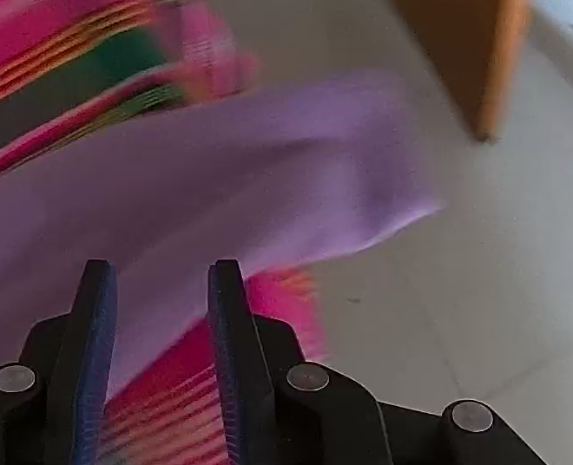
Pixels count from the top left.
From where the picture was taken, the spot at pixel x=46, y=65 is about 0.266 m away.
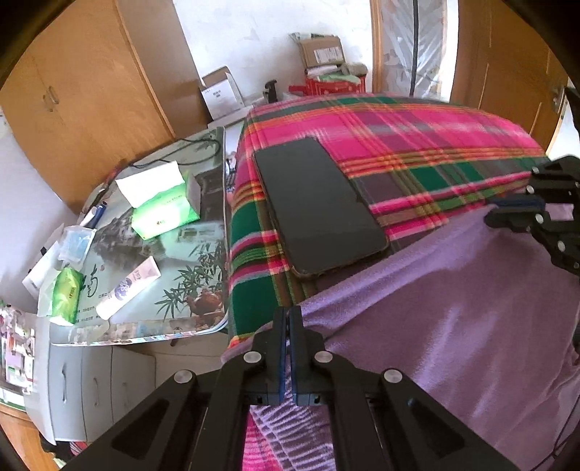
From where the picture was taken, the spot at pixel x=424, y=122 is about 0.252 m away.
